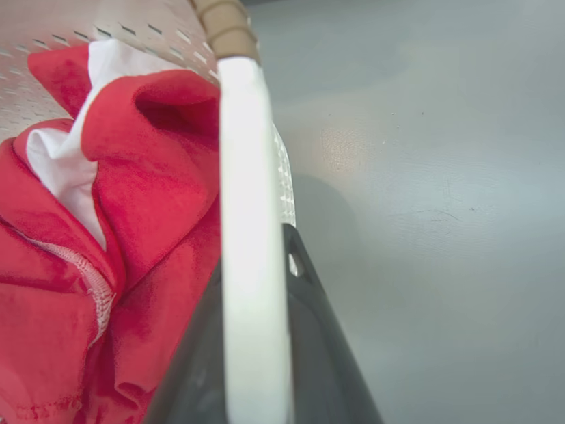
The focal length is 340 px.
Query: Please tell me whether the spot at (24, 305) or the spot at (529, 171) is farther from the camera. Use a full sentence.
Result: Between the spot at (24, 305) and the spot at (529, 171), the one lying at greater depth is the spot at (529, 171).
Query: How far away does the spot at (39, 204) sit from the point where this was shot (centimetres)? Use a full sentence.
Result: The distance from the camera to the spot at (39, 204) comes out to 16.1 cm.
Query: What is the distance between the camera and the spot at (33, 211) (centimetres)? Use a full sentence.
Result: The spot at (33, 211) lies at roughly 16.2 cm from the camera.
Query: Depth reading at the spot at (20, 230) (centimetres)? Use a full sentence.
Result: The camera is separated from the spot at (20, 230) by 16.3 cm.
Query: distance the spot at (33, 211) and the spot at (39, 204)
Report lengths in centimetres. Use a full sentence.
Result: The direct distance between the spot at (33, 211) and the spot at (39, 204) works out to 0.5 cm.
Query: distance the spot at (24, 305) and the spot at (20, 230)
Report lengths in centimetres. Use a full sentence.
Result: The vector from the spot at (24, 305) to the spot at (20, 230) has a length of 4.0 cm.
